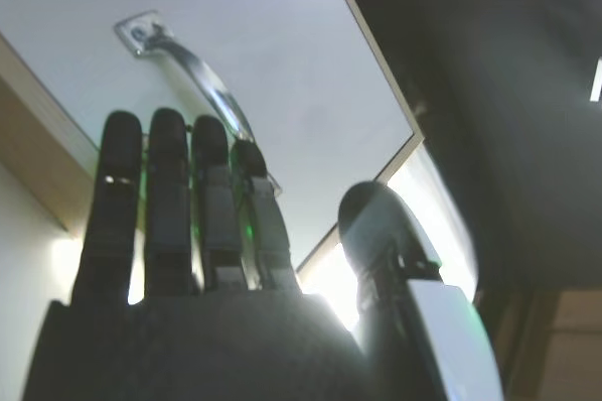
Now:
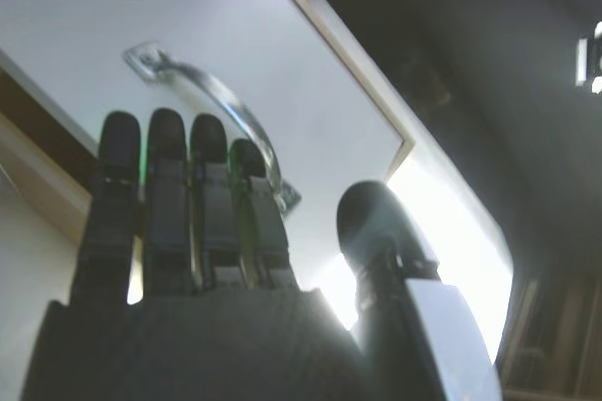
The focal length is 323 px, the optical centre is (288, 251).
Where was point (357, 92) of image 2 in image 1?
[376, 75]
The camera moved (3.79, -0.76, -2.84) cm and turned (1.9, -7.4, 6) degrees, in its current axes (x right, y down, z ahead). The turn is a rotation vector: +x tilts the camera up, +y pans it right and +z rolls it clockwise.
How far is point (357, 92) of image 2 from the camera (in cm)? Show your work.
In image 1: (376, 75)
Lens distortion: small
Corrected for the turn = (376, 75) rotated by (-1.9, 7.4, -6) degrees = (401, 71)
Parallax in x = 401 - 357 = 44 px
Pixels from centre = 401 - 288 = 113 px
Depth = (focal length × move right - pixels from centre × move ahead) / parallax = (323 × 3.79 - 113 × (-2.84)) / 44 = (1224.17 - (-320.92)) / 44 = 1545.09 / 44 = 35.1 cm
